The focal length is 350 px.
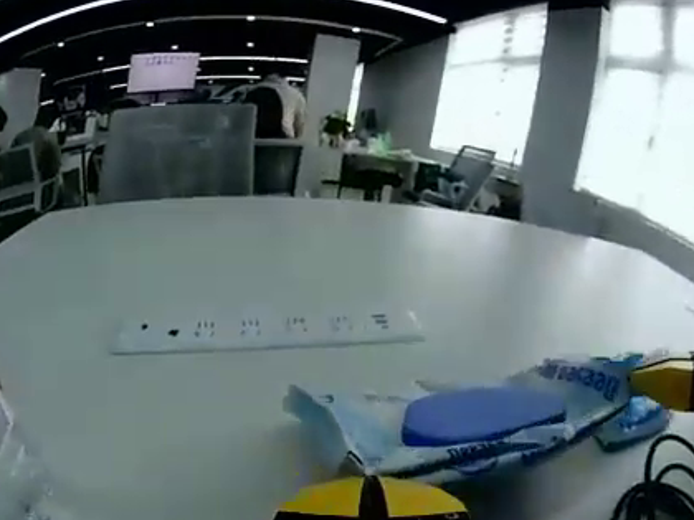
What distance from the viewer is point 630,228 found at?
5.525ft

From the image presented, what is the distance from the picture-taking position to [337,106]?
4909 millimetres

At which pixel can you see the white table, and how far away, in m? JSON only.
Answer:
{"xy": [372, 266], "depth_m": 0.447}

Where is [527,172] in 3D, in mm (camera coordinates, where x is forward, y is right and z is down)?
(2680, 1513, -805)

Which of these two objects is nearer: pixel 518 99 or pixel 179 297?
pixel 179 297

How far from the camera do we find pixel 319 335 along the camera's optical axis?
30.1cm

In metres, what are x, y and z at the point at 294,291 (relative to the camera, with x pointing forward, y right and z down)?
(0.375, -0.056, 0.033)

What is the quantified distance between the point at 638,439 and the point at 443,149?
13.624ft

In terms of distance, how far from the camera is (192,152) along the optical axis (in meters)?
0.936

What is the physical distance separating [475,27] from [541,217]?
2.587 meters

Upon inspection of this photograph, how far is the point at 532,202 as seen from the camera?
8.552ft

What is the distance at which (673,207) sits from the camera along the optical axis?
140.2cm

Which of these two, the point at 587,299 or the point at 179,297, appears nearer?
the point at 179,297

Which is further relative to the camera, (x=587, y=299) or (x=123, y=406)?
(x=587, y=299)

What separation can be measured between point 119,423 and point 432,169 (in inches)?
114.10

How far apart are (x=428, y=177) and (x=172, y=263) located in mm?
2658

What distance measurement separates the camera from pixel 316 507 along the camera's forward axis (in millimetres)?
79

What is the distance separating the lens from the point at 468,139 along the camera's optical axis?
11.560ft
